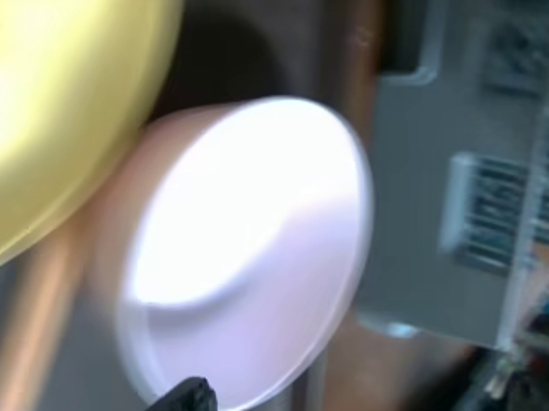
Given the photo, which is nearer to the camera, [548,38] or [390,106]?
[548,38]

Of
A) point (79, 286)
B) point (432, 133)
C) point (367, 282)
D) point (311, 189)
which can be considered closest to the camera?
point (79, 286)

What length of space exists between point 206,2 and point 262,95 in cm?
4.9

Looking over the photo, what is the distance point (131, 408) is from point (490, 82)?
223 mm

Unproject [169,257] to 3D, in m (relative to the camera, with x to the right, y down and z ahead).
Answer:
(-0.042, 0.021, 0.233)

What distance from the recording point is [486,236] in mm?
284

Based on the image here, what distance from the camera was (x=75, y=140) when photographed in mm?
178

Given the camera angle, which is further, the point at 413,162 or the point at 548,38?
the point at 413,162

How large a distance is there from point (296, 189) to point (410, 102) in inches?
3.54

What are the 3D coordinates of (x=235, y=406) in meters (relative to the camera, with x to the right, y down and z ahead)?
(-0.014, 0.075, 0.210)

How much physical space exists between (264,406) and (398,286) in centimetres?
10.3

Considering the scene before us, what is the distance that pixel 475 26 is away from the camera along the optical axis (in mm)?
264

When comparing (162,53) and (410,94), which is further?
(410,94)

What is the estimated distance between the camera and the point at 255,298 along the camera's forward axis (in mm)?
258

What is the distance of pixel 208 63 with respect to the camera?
22.4cm

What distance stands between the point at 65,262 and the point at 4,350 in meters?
0.03

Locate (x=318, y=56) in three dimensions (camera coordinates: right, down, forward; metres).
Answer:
(0.022, -0.073, 0.270)

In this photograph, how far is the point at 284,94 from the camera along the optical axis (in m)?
0.26

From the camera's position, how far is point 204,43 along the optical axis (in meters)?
0.22

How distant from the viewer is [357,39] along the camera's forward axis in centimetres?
28.9

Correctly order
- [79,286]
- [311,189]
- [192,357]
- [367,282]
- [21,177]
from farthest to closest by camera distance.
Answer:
[367,282] → [311,189] → [192,357] → [79,286] → [21,177]

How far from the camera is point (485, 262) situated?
288mm

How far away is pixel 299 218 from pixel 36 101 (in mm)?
122
